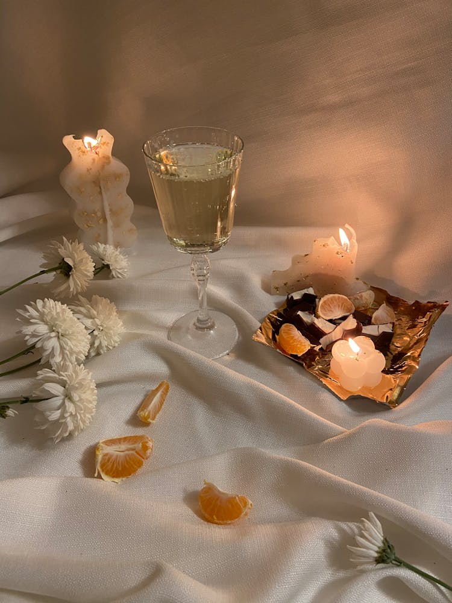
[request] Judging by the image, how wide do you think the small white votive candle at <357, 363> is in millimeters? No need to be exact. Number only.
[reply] 39
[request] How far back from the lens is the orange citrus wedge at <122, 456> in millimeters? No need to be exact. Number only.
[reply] 564
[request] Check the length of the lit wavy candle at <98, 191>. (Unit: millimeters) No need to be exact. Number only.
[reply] 88
